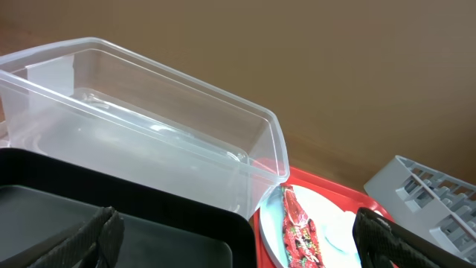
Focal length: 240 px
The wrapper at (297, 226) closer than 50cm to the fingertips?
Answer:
yes
